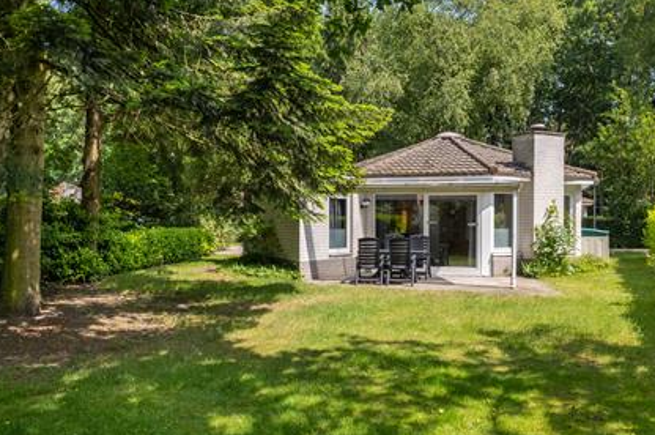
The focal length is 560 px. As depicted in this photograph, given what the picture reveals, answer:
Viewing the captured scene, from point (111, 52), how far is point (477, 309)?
25.8 feet

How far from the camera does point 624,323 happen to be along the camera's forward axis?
9.54 meters

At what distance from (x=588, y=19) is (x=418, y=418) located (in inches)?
1717

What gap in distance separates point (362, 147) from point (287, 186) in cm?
2371

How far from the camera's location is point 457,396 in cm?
607

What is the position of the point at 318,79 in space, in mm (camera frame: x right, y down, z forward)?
(-124, -2127, 8652)

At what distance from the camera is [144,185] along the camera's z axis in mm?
22212

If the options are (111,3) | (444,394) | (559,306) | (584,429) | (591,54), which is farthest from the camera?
(591,54)

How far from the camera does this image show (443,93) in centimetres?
2842

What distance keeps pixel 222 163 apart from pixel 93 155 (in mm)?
5007

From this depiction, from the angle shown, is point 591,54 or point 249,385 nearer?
point 249,385

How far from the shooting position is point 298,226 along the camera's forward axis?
1601 centimetres

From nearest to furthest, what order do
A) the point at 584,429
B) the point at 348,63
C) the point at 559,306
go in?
the point at 584,429 < the point at 559,306 < the point at 348,63

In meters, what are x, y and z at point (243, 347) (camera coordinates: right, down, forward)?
(-1.26, 1.96, 8.43)

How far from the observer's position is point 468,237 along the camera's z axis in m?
16.0

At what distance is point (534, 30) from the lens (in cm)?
3042

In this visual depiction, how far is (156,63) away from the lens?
7.98 meters

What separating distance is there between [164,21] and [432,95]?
2189 cm

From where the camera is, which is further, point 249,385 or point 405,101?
point 405,101

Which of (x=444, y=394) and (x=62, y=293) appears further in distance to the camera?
(x=62, y=293)

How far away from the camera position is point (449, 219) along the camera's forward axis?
1608cm

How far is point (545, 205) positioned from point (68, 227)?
13.6 m

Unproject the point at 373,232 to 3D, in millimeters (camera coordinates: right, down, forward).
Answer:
(1404, 450, 16581)
